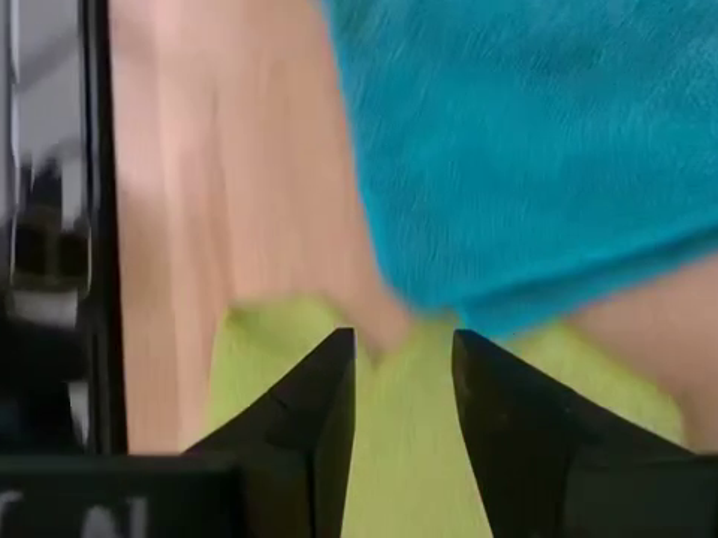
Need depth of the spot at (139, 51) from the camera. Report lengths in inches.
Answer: 13 in.
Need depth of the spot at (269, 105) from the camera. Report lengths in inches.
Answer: 11 in.
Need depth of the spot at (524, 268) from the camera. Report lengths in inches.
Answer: 7 in.
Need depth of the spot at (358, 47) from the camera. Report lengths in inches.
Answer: 10 in.
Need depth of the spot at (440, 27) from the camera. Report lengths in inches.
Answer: 9 in.
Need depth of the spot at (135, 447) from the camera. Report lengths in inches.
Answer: 11 in.
